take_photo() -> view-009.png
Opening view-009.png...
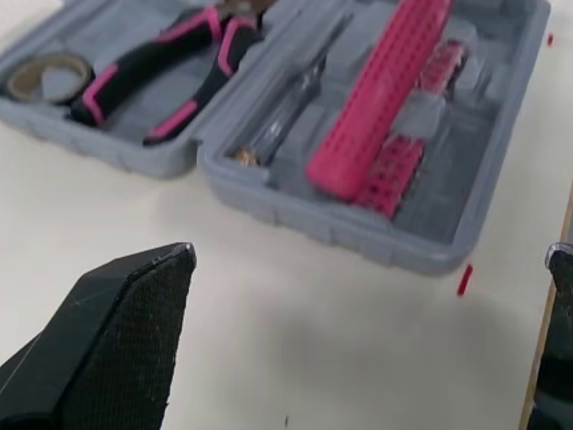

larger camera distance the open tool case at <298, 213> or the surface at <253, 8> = surface at <253, 8>
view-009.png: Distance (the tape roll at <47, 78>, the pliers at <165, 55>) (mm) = 60
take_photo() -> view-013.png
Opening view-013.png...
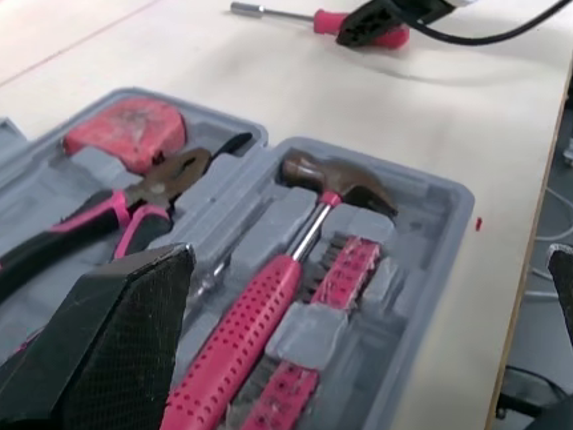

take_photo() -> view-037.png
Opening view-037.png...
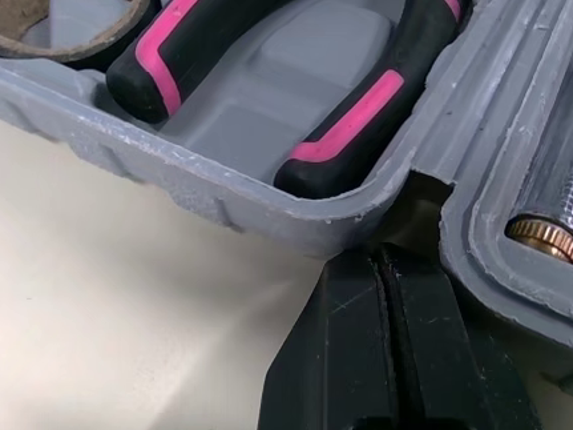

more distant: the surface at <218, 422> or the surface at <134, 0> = surface at <134, 0>
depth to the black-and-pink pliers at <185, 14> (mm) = 104
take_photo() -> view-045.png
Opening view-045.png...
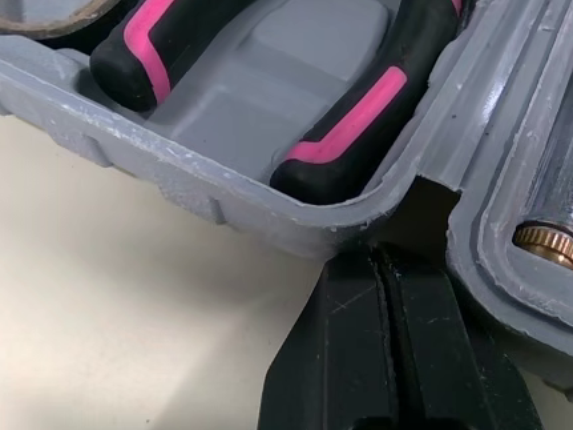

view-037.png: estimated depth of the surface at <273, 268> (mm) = 94
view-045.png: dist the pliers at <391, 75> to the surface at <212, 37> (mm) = 40
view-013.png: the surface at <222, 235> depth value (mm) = 269
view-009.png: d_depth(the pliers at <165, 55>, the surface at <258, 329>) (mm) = 87
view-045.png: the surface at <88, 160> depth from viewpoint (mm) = 106
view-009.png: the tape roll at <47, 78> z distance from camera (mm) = 275
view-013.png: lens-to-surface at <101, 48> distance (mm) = 450
